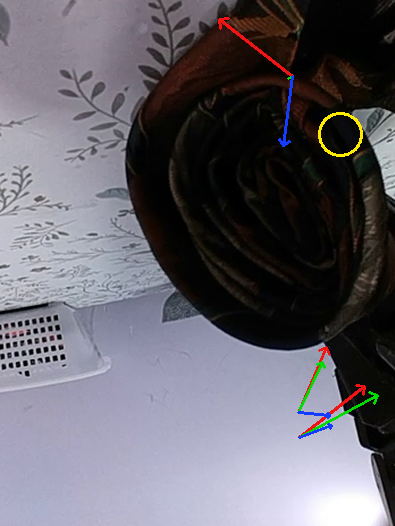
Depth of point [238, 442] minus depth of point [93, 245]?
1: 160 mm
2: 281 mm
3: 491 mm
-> 3
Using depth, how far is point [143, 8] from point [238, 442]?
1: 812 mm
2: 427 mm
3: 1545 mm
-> 1
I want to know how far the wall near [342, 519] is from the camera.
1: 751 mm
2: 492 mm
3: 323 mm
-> 1
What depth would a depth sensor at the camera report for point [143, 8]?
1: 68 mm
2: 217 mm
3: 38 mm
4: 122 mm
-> 1
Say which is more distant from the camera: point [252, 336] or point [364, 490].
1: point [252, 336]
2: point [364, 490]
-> 2
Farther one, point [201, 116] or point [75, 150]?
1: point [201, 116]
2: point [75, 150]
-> 2
